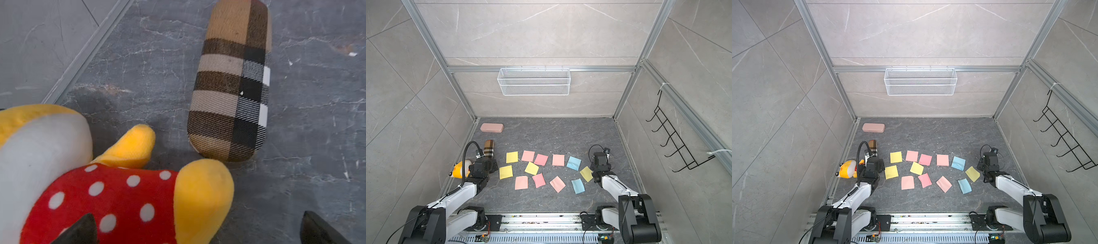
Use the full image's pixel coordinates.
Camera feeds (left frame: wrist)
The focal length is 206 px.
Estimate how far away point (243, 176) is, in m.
0.160
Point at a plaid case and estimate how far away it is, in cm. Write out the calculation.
Location: (232, 79)
Edges: (196, 74), (269, 83)
Size in the image = √((269 − 196)² + (83 − 74)²) = 74 px
Actual size ≈ 5.8 cm
Distance = focal length × actual size ÷ size in the image = 206 × 5.8 ÷ 74 = 16.1 cm
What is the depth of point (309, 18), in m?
0.223
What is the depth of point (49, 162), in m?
0.118
